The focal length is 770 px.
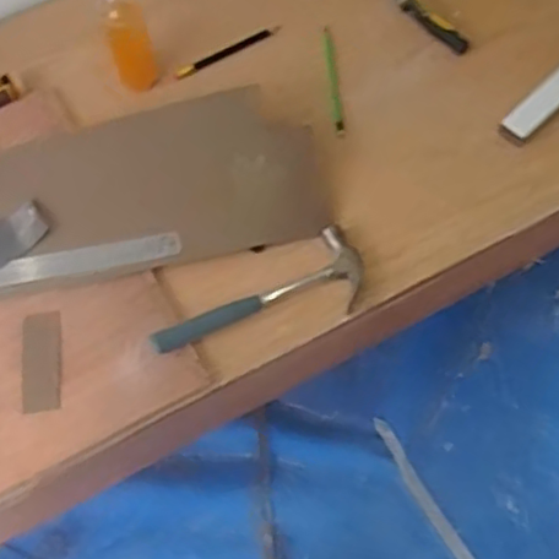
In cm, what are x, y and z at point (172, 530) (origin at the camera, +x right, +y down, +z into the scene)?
(-19.0, 44.6, 132.6)

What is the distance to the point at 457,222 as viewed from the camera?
35.34 inches

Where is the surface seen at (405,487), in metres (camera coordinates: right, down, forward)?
(0.224, 0.372, 1.345)

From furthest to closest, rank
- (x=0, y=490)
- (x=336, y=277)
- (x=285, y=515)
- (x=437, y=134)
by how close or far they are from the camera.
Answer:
(x=285, y=515)
(x=437, y=134)
(x=336, y=277)
(x=0, y=490)

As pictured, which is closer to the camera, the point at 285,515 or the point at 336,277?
the point at 336,277

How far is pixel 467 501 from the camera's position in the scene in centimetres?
134.4

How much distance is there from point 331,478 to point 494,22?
2.590ft

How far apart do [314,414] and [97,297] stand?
64.5 cm

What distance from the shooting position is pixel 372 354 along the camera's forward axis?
1.460 m

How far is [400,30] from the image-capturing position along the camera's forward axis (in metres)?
1.013

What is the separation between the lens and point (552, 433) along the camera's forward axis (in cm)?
138.0

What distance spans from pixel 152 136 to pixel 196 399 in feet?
1.040

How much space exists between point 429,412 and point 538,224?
595 millimetres

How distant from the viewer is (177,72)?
3.268ft

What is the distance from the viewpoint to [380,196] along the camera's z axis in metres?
0.916

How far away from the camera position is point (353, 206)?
0.911 m

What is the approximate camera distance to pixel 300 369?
2.993ft

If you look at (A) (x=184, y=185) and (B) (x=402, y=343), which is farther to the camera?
(B) (x=402, y=343)

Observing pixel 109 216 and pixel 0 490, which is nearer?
pixel 0 490

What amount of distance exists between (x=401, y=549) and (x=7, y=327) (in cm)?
82.1

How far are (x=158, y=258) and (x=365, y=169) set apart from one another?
0.270 meters

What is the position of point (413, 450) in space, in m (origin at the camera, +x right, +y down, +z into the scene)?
(0.244, 0.313, 1.378)

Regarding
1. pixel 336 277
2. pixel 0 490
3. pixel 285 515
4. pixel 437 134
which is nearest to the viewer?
pixel 0 490
